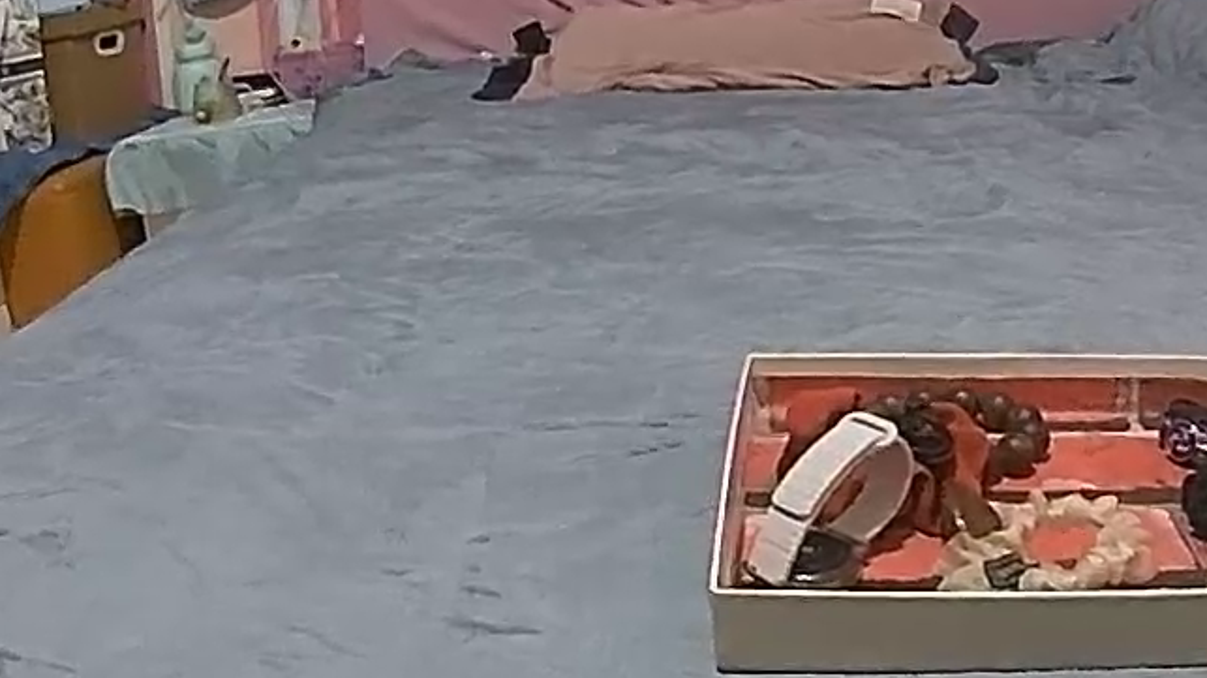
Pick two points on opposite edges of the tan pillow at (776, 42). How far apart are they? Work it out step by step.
True size ~ 66.8 cm
Endpoints: (550, 47), (957, 39)
Size in the image = sqrt((957 - 550)**2 + (47 - 39)**2) = 407 px
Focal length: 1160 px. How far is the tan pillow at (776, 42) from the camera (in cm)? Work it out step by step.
Distance from the camera = focal length * true size / size in the image = 1160 * 66.8 / 407 = 190.4 cm
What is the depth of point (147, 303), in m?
0.856
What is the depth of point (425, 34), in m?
1.975
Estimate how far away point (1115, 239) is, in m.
0.922
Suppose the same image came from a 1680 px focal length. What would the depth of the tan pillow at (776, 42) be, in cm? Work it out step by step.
Distance from the camera = focal length * true size / size in the image = 1680 * 66.8 / 407 = 275.7 cm
